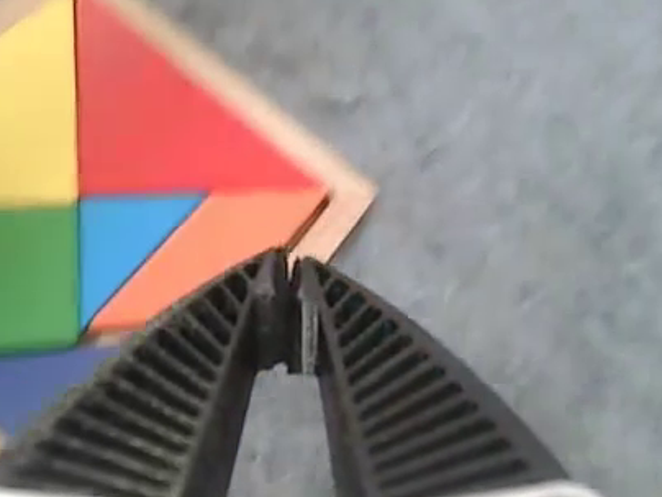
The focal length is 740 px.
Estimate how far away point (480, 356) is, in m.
0.221
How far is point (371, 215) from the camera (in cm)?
23.2
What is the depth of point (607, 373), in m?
0.233
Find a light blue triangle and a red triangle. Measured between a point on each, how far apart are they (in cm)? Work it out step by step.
Light blue triangle: pixel (120, 228), depth ≈ 19.7 cm
Red triangle: pixel (156, 132), depth ≈ 21.1 cm
Difference across the image ≈ 2.7 cm
Depth difference = 21.1 - 19.7 = 1.4 cm
Straight-line distance = √(difference across the image² + depth difference²) = √(2.7² + 1.4²) = 3.0 cm
